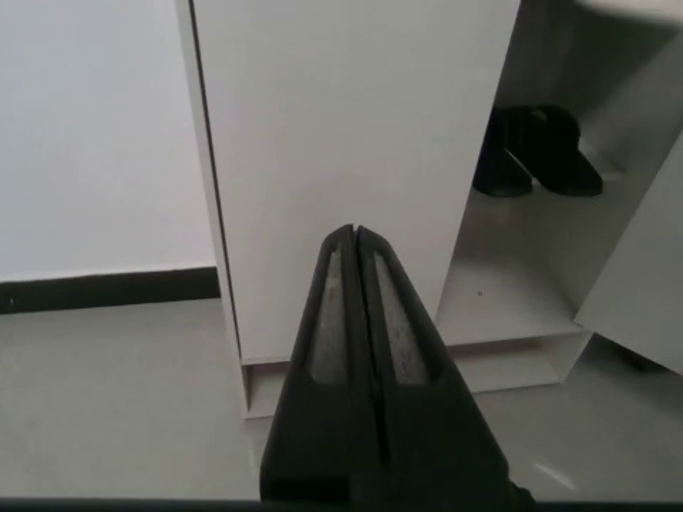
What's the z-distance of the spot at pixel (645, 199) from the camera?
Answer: ~20.5 inches.
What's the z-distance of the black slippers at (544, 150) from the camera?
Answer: ~22.4 inches.
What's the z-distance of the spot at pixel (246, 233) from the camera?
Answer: ~16.1 inches.
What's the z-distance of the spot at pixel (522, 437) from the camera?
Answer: ~25.9 inches.
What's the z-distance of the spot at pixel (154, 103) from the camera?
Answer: ~23.2 inches.
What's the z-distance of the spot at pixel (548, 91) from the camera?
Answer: ~27.2 inches.
